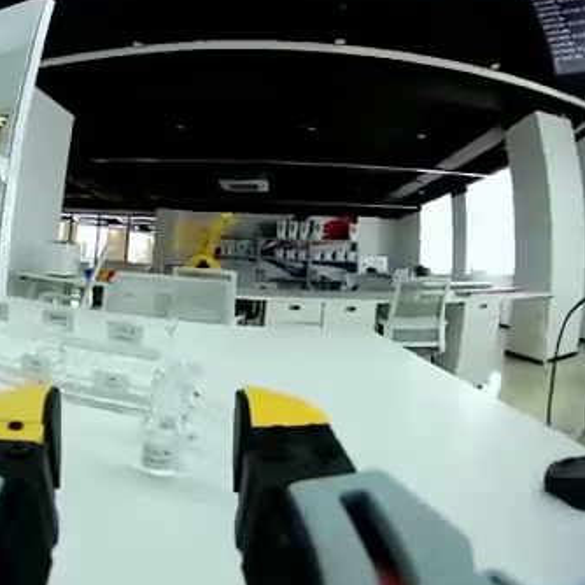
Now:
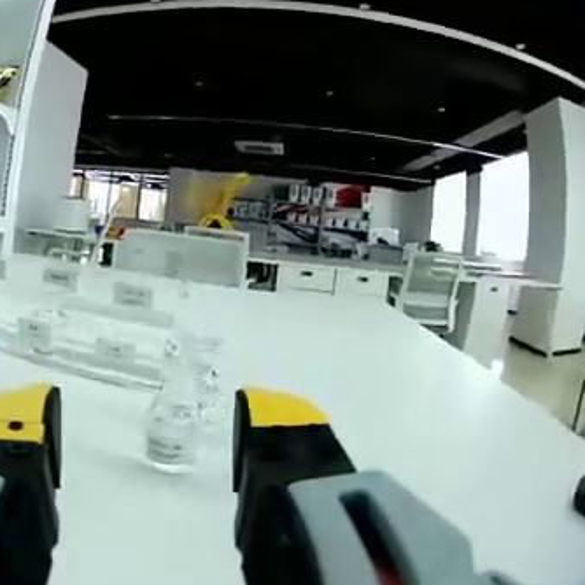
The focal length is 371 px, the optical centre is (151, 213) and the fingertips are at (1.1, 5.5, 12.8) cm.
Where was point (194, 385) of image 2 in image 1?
[180, 400]
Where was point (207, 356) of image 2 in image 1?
[192, 378]
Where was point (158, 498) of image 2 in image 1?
[153, 501]
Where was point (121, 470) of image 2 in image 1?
[118, 475]
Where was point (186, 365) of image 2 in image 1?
[172, 383]
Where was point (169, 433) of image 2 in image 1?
[160, 441]
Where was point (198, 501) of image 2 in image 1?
[191, 505]
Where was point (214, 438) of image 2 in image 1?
[199, 450]
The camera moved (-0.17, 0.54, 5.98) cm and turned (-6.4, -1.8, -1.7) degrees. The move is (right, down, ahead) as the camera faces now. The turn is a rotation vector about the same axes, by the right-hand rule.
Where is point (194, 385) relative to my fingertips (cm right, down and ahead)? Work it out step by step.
In image 1: (180, 400)
Lens distortion: too large to triangulate
Depth ≈ 26.3 cm
Right of the camera ≈ 3.3 cm
Down from the camera ≈ 13.4 cm
From the fingertips = (right, down, depth) - fingertips = (3.3, 13.4, 26.3) - (1.1, 5.5, 12.8) = (2.2, 7.9, 13.5) cm
Is that point where the fingertips would close? no
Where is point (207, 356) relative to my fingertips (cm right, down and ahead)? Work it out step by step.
In image 1: (192, 378)
Lens distortion: too large to triangulate
Depth ≈ 29.6 cm
Right of the camera ≈ 4.8 cm
Down from the camera ≈ 12.2 cm
From the fingertips = (right, down, depth) - fingertips = (4.8, 12.2, 29.6) - (1.1, 5.5, 12.8) = (3.7, 6.7, 16.8) cm
Is that point where the fingertips would close? no
